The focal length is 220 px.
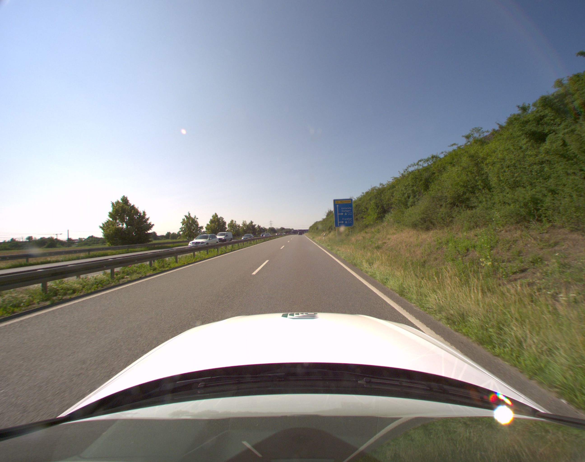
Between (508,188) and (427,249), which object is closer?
(508,188)

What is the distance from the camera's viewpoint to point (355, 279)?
678 centimetres

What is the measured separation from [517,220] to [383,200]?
1591 cm

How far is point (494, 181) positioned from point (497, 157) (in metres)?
1.02

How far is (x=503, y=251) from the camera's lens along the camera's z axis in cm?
638

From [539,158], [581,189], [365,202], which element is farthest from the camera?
[365,202]

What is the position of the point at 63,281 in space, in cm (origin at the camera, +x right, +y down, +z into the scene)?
(-701, 155, 659)

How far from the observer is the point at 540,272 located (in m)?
5.11

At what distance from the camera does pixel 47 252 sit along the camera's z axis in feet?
49.5

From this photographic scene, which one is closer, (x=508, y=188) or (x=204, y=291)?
(x=204, y=291)

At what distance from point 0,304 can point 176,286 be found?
357cm

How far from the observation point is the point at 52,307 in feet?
15.3

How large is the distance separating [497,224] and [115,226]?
34009 mm

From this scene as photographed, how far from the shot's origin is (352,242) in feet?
70.1

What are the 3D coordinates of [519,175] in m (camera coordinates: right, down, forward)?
(7.45, -1.80, 7.31)

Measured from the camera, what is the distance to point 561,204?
557 centimetres

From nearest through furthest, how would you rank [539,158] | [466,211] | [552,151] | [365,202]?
[552,151], [539,158], [466,211], [365,202]

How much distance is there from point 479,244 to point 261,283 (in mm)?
7248

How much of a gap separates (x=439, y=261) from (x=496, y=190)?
334 cm

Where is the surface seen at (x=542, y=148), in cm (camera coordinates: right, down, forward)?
(731, -237, 650)

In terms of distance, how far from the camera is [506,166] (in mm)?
7798

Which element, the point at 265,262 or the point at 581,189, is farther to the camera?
the point at 265,262

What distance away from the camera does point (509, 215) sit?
305 inches
